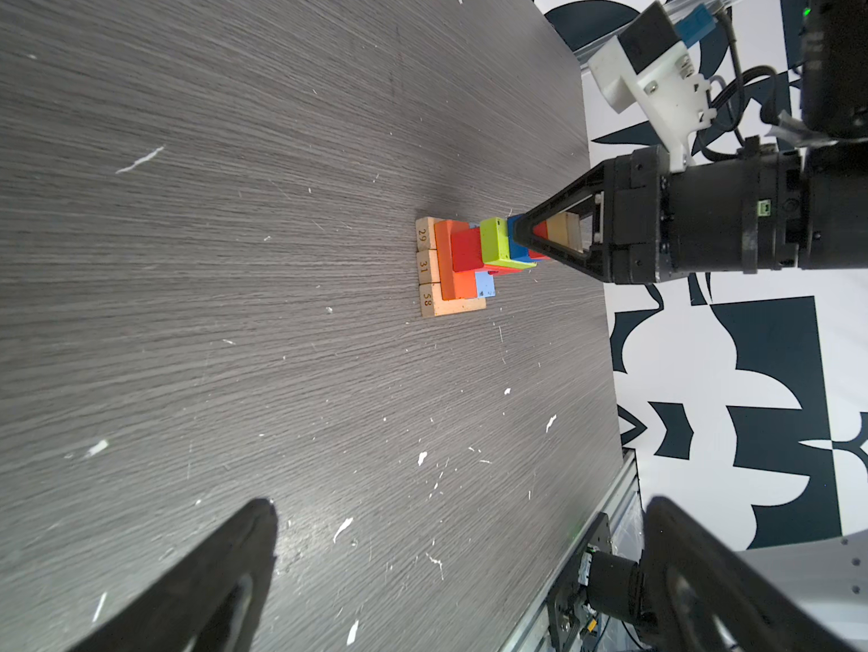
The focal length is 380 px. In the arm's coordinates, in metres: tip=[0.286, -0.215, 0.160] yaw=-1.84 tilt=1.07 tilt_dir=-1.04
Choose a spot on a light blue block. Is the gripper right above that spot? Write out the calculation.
Light blue block: pixel (488, 287)
Spot straight below the gripper: (212, 462)
Offset right in the image ~ 0.193 m
Offset up in the image ~ 0.115 m
Image right, in the arm's axes = (cos(yaw), sin(yaw)) = (cos(-1.84), sin(-1.84)) = (-0.266, -0.964)
Image up, in the arm's axes = (-sin(yaw), cos(yaw)) = (0.964, -0.266)
Move = offset right * image right + offset up * image up = 0.193 * (-0.266, -0.964) + 0.115 * (0.964, -0.266) = (0.060, -0.217) m
New position = tip + move = (0.286, -0.215) + (0.060, -0.217) = (0.346, -0.432) m
Length of the move = sqrt(0.060**2 + (-0.217)**2) = 0.225 m
Lined up (within 0.02 m)? 0.225 >= 0.02, so no
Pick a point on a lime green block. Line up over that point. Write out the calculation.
Lime green block: pixel (492, 228)
Spot straight below the gripper: (212, 462)
Offset right in the image ~ 0.137 m
Offset up in the image ~ 0.136 m
Image right, in the arm's axes = (cos(yaw), sin(yaw)) = (cos(-1.84), sin(-1.84)) = (-0.266, -0.964)
Image up, in the arm's axes = (-sin(yaw), cos(yaw)) = (0.964, -0.266)
Move = offset right * image right + offset up * image up = 0.137 * (-0.266, -0.964) + 0.136 * (0.964, -0.266) = (0.095, -0.168) m
New position = tip + move = (0.286, -0.215) + (0.095, -0.168) = (0.381, -0.383) m
Length of the move = sqrt(0.095**2 + (-0.168)**2) = 0.193 m
Lined up before the move (within 0.02 m)? 0.193 >= 0.02, so no
